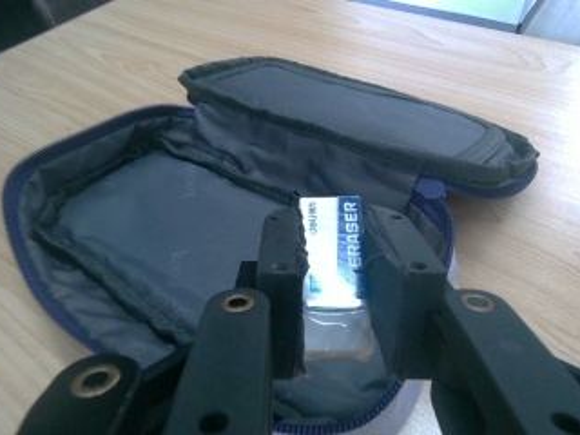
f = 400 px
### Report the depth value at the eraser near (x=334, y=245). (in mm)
Maybe 97 millimetres.

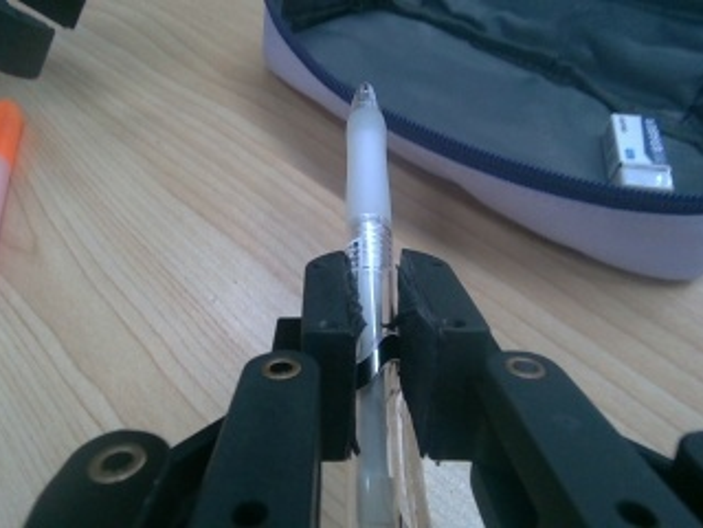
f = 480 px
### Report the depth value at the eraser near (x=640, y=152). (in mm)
Maybe 186 millimetres.

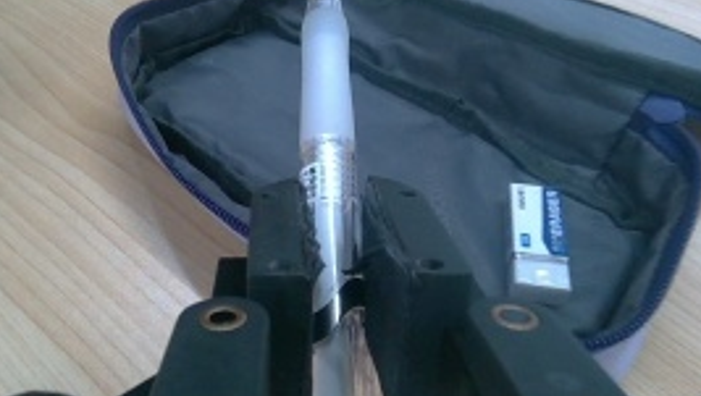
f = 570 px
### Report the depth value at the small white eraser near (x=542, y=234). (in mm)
Maybe 200 millimetres.

